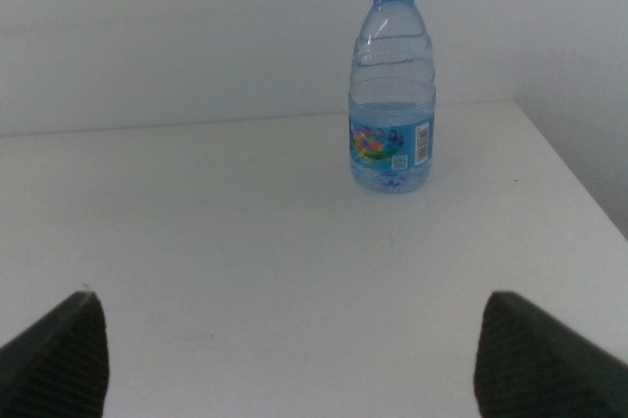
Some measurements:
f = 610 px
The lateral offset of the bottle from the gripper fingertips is 9 centimeters right.
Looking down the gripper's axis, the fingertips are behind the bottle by 35 centimeters.
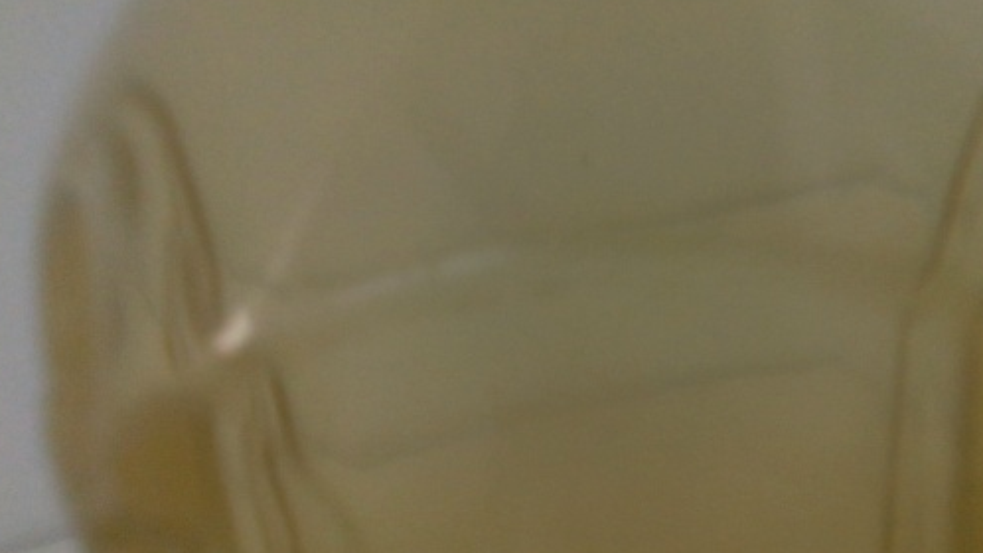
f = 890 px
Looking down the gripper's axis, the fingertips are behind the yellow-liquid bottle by 18 centimeters.
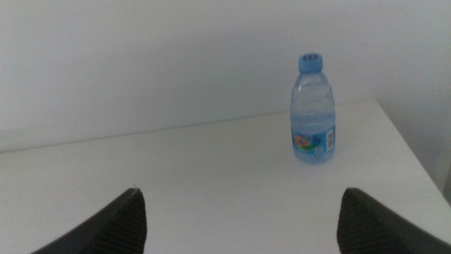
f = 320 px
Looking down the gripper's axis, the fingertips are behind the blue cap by 33 centimeters.
